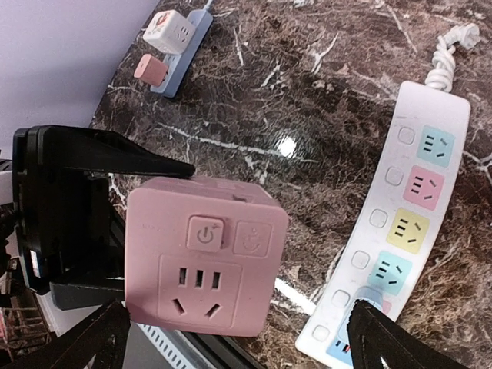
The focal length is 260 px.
**With equal real widths, which would appear wider in the image: the white cube at <171, 28> or the power strip at <407, 208>?
1: the power strip 2: the white cube**
1

**Which statement about distance from the camera is false: the power strip at <407, 208> is nearer or the blue strip at <184, 54> is nearer?
1: the blue strip is nearer 2: the power strip is nearer**
1

**To crop this photo so the white cube at <171, 28> stays in but the power strip at <407, 208> is cut off, which side should I trim from, left or right?
1: right 2: left**
1

**A person stands across from the camera looking straight at it. To that person, is the power strip at <407, 208> on the right or left side of the blue strip at <184, 54>?
1: right 2: left**
2

